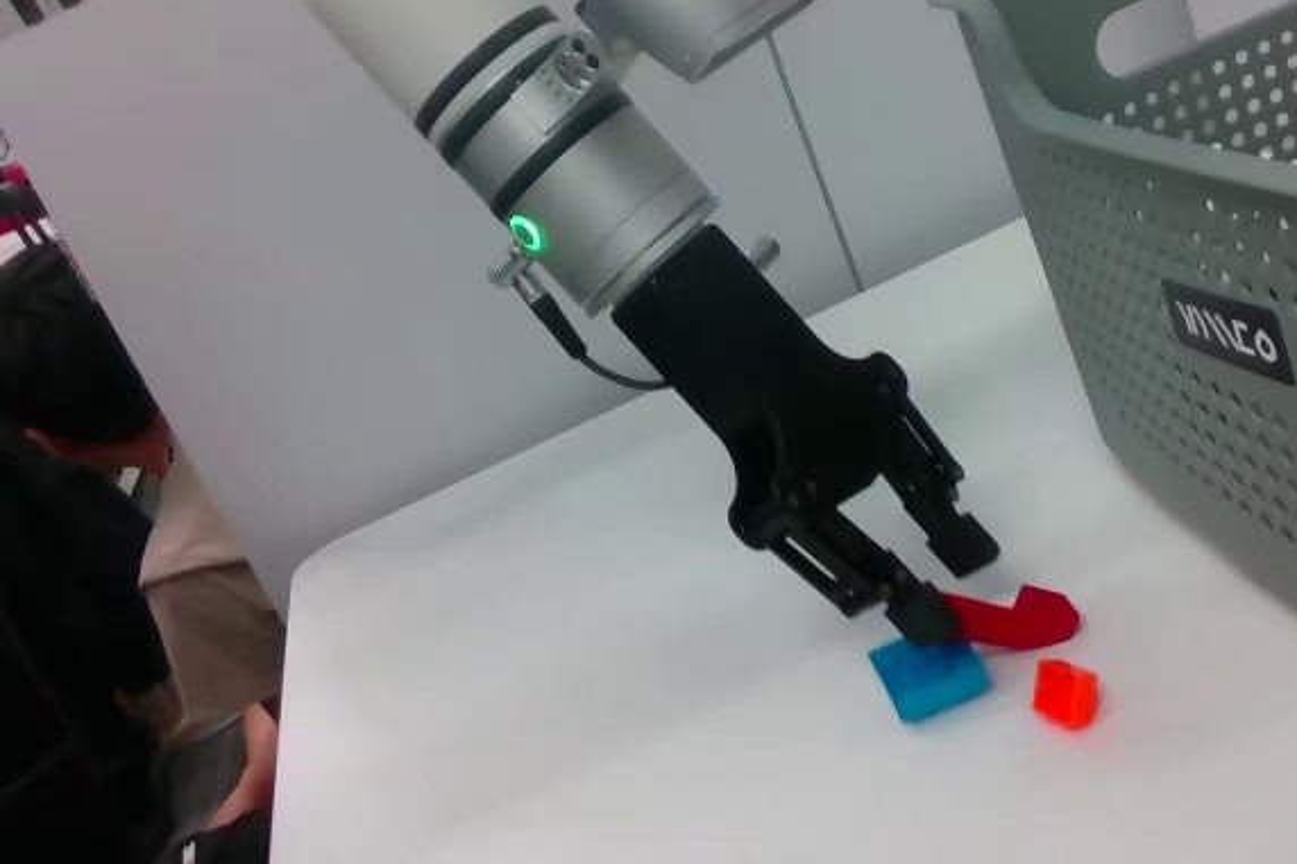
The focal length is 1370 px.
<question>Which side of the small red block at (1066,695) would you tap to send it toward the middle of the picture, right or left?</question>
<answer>right</answer>
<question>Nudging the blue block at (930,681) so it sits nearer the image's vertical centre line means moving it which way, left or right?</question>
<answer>left</answer>
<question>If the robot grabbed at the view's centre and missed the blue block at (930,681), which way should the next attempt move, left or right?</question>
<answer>right</answer>
